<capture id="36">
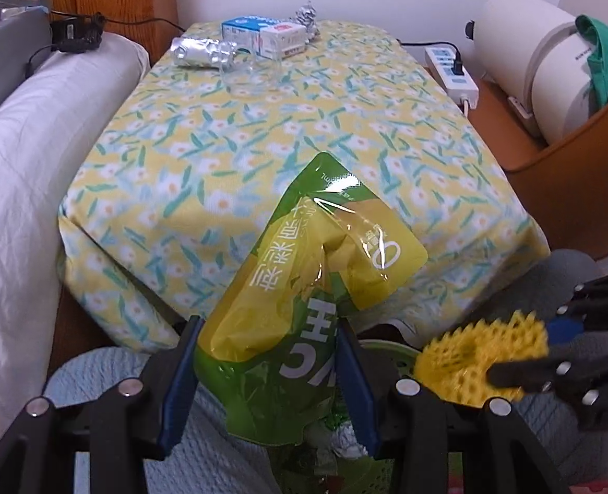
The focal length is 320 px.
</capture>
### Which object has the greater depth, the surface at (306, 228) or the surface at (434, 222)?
the surface at (434, 222)

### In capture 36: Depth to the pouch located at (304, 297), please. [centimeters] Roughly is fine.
11 centimetres

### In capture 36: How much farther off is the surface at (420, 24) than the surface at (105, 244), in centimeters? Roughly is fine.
34 centimetres

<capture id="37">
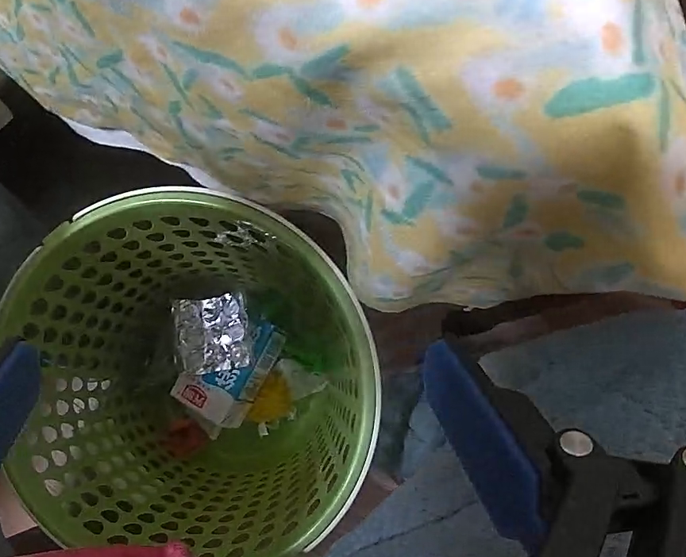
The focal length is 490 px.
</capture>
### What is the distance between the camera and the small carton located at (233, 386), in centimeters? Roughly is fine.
49 centimetres

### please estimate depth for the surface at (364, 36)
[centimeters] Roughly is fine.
10 centimetres

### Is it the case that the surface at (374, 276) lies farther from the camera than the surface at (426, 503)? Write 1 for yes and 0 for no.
1

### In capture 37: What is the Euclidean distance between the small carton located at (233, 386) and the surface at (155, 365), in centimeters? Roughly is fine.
10 centimetres

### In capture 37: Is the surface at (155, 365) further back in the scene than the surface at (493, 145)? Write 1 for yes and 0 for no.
1

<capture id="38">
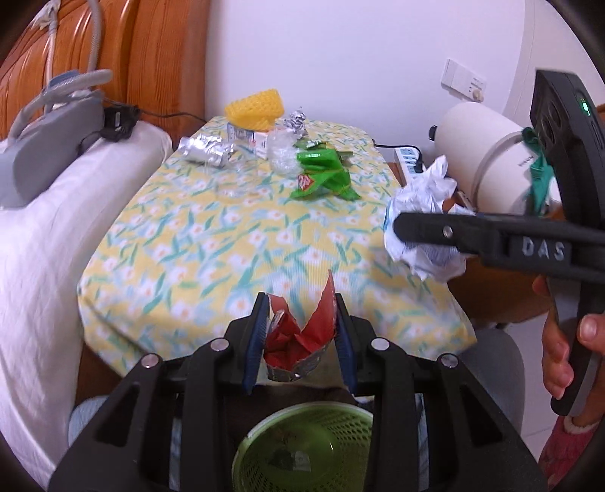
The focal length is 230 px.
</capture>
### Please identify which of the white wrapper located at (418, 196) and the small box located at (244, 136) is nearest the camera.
the white wrapper

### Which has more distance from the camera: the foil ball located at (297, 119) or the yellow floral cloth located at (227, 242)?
the foil ball

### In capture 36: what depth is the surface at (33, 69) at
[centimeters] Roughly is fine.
26 centimetres

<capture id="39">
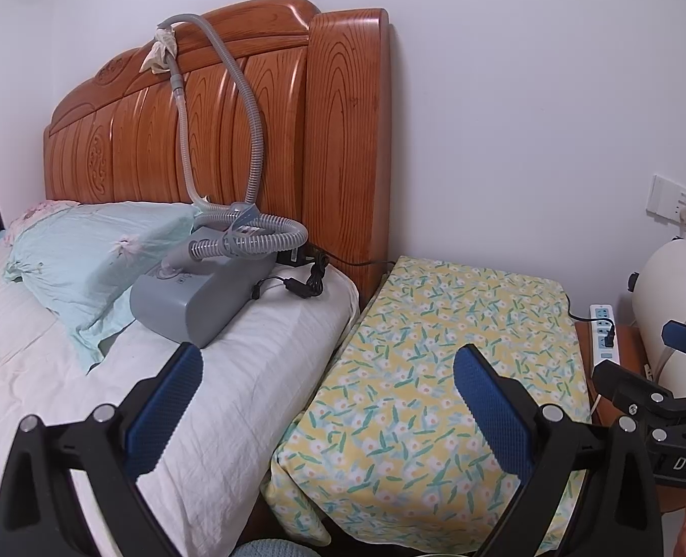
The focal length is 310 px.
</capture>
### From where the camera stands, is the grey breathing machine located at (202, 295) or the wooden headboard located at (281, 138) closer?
the grey breathing machine

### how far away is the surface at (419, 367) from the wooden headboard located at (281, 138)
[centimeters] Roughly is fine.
44 centimetres

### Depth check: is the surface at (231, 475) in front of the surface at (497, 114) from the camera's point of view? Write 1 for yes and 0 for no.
1

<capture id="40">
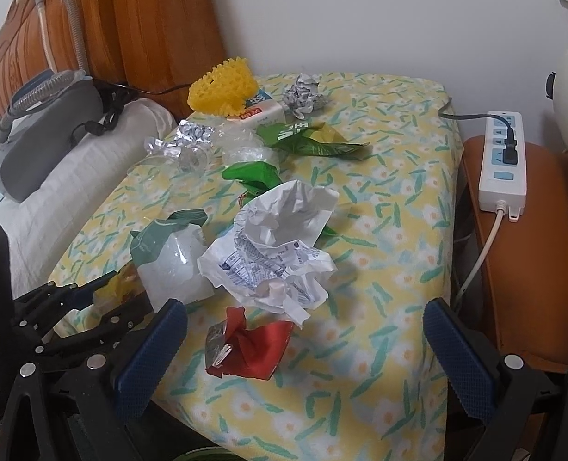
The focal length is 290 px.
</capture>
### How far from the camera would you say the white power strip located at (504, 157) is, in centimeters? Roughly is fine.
25 centimetres

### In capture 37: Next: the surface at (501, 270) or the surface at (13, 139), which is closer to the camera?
the surface at (501, 270)

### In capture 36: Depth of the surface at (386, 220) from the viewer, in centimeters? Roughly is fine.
14 centimetres

